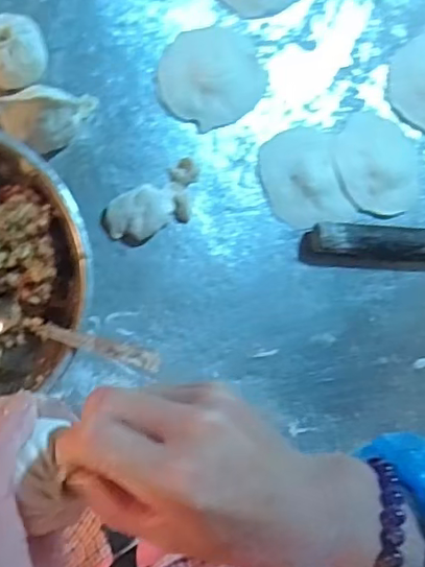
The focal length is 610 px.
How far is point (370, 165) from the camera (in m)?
0.57
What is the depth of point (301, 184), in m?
0.56
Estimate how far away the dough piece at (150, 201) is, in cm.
53.5
